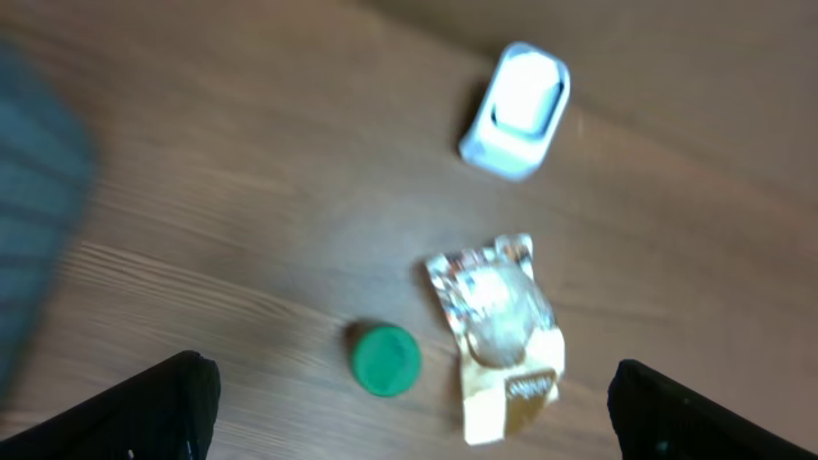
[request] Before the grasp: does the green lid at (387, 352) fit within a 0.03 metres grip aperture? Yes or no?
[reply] no
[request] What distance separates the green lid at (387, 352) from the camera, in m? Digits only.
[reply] 0.392
